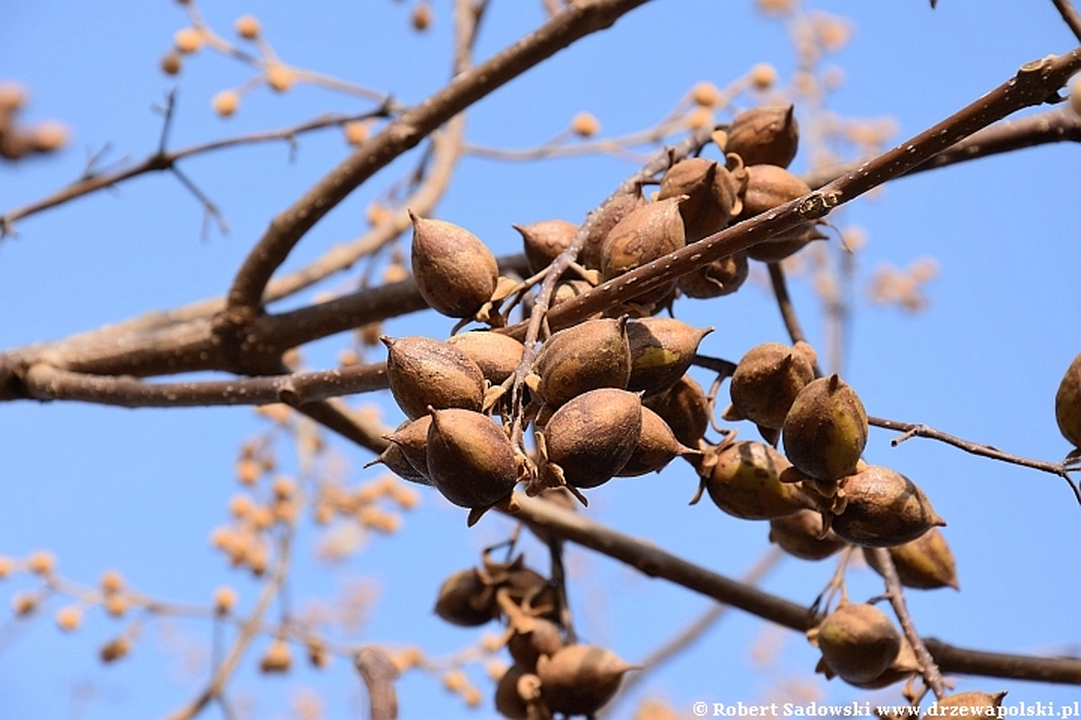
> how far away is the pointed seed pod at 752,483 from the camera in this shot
Approx. 61.4 cm.
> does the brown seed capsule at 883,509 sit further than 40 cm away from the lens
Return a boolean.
True
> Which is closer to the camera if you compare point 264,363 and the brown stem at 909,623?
The brown stem at 909,623.
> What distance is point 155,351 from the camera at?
Approx. 84.0 cm.
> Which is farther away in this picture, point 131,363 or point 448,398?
Point 131,363.
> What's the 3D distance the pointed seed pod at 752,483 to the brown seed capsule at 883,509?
Approx. 5.6 cm.
